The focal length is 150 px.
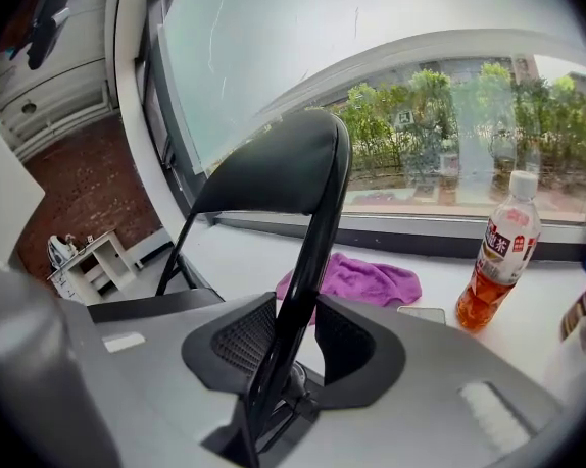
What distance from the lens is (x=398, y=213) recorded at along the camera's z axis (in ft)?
1.11

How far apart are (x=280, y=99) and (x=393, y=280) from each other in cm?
51.4

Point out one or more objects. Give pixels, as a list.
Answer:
- backrest (274, 166)

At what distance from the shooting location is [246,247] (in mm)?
571

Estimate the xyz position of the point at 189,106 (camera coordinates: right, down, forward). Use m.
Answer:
(-0.597, -0.704, 0.601)

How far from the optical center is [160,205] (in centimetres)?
135.6

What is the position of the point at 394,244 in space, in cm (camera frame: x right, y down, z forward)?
(22.4, 2.6, 30.4)

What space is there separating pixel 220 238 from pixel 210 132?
0.54m

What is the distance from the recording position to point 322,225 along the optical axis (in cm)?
9.8

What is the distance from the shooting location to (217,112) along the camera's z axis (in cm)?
50.3

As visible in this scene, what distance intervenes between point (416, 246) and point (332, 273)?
189 mm

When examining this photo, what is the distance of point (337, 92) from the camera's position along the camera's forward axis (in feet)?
0.83

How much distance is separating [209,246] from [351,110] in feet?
2.51

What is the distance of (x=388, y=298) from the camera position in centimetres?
22.7

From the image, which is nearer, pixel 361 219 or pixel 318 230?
pixel 318 230

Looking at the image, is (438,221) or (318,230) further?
(438,221)

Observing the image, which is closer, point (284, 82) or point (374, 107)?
point (374, 107)

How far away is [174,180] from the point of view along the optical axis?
1398mm
